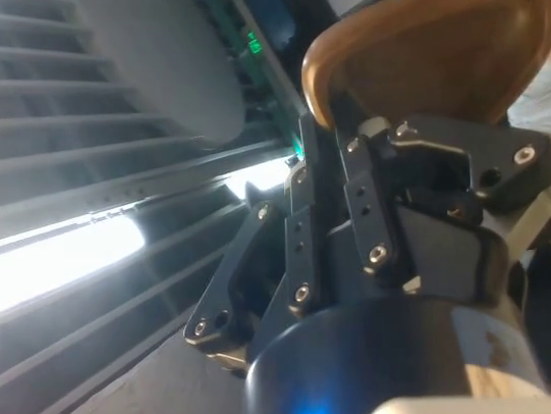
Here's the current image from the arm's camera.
Query: Please determine how far apart the spot at 194,87 and the spot at 354,3 are.
1: 1.55 metres
2: 3.00 metres
3: 0.80 metres
4: 5.84 metres
Result: 1
Query: How much more remote from the camera is the spot at 354,3 than the spot at 198,115?
1: 0.88 metres
2: 0.50 metres
Result: 1
Query: Checking: how far is the spot at 234,27 from my camera right now?
1: 4.70 metres
2: 2.53 metres
Result: 1
